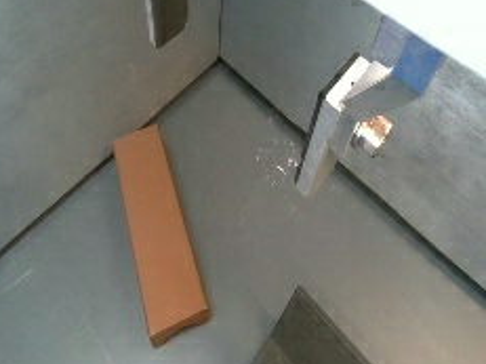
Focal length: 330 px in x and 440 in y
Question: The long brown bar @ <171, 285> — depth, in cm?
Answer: 26.0 centimetres

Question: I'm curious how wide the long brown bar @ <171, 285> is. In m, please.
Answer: 0.043 metres

